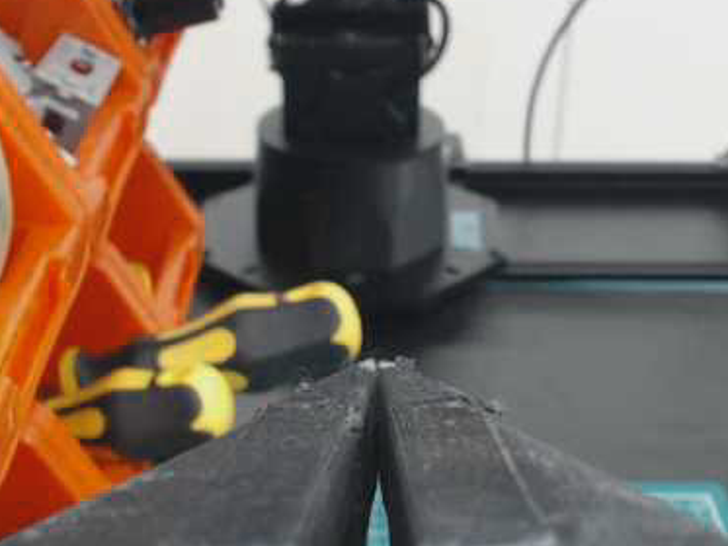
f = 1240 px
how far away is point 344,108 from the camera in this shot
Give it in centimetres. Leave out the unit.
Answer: 77
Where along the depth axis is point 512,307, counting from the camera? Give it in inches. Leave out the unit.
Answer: 31
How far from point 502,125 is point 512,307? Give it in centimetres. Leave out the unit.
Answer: 132
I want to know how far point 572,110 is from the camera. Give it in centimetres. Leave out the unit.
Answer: 205
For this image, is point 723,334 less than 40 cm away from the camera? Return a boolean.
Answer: false
